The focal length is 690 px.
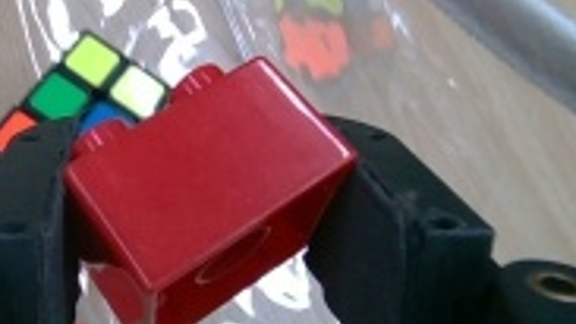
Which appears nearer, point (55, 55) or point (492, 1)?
point (492, 1)

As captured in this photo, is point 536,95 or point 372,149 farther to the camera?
point 536,95

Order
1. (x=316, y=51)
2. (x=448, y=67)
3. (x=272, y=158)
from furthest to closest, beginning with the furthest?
(x=448, y=67)
(x=316, y=51)
(x=272, y=158)

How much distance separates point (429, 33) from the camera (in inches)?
13.83

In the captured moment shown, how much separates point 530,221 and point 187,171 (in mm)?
277

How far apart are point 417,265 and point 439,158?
257mm

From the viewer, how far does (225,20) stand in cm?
31.0

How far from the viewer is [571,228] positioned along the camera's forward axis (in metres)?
0.341

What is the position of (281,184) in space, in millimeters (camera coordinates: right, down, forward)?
(-1, 3, 86)

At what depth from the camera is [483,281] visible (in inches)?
3.06

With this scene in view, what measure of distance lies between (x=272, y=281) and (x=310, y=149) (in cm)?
19.5

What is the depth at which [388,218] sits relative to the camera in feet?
0.264

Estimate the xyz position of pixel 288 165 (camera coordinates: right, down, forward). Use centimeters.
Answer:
(0.0, 0.0, 8.7)

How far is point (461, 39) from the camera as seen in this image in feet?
1.172

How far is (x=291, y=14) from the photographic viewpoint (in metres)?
0.325

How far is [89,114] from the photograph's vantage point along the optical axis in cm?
21.2

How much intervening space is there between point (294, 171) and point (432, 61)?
272mm

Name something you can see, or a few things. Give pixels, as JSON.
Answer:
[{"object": "puzzle cube", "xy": [83, 105]}]
